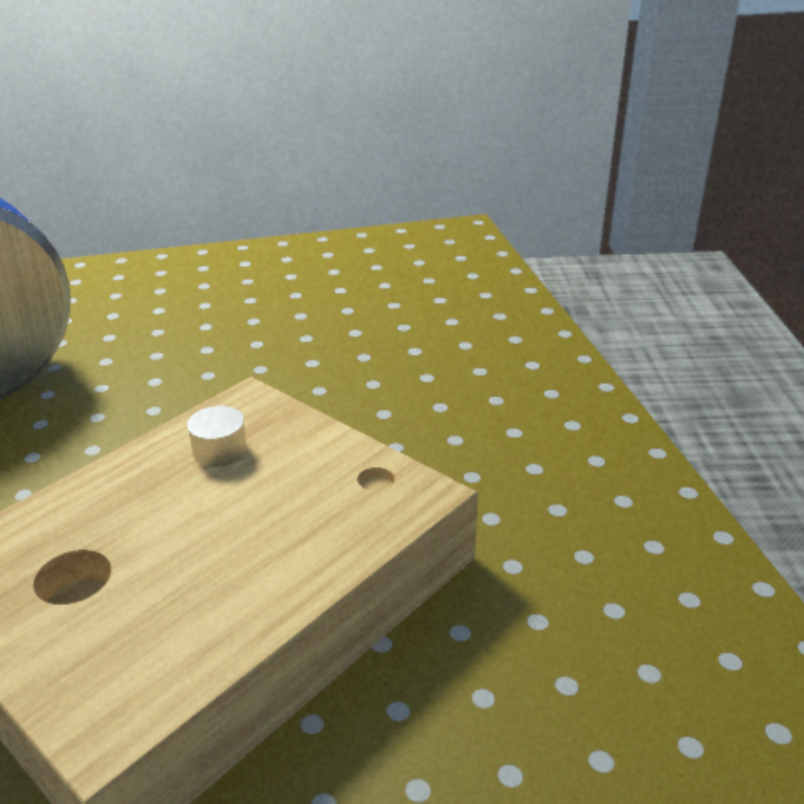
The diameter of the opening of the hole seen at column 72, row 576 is 2.1 cm.
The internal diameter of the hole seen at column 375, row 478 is 1.1 cm.
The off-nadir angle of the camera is 57 degrees.
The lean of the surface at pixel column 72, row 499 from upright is 90 degrees.
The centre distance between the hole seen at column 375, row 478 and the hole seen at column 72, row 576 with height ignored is 9.0 cm.
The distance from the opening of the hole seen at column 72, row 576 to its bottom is 1.1 cm.
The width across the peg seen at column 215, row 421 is 1.7 cm.
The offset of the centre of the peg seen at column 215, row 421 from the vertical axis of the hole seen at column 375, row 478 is 5.2 cm.
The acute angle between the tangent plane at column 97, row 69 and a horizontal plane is 90 degrees.
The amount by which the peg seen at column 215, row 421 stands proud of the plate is 1.1 cm.
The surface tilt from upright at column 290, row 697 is 0 degrees.
